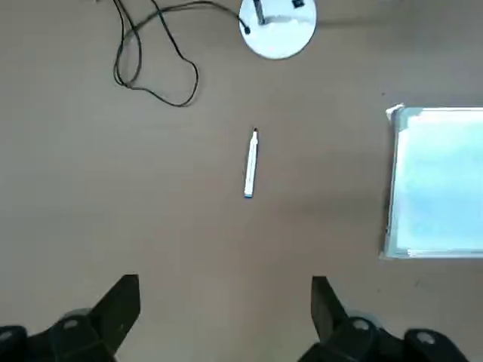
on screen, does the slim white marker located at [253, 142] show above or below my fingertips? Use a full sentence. The slim white marker located at [253, 142] appears above the fingertips in the 2D image.
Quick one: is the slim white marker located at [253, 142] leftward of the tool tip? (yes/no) no
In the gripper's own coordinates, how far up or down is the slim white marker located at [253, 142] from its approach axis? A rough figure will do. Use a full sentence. The TCP, moving up or down in the gripper's frame to center on the slim white marker located at [253, 142], needs to go 8 centimeters up.
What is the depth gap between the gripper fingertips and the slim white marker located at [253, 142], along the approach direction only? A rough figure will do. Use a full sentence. The slim white marker located at [253, 142] lies ahead of the gripper tips, along the gripper axis, by 43 centimeters.
